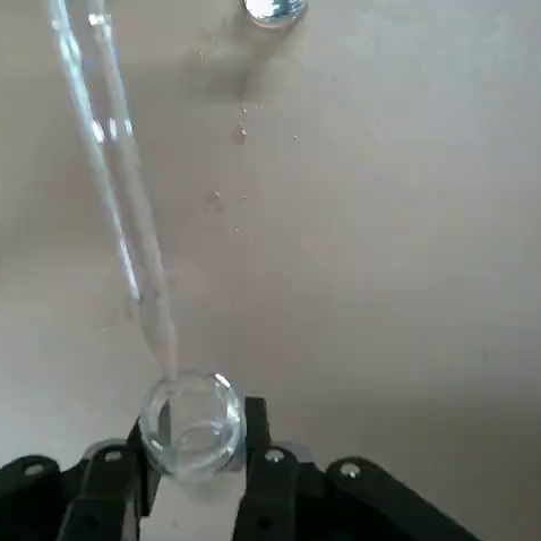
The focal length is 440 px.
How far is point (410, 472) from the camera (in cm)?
30.1
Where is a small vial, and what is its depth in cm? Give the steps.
Position in the image: (191, 421)
Endpoints: (192, 371), (192, 481)
Size in pixels = 481 - 371 = 110 px
Actual size ~ 3.3 cm
Distance = focal length * actual size / size in pixels = 440 * 3.3 / 110 = 13.2 cm
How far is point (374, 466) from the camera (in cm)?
10.3
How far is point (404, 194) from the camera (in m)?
0.329
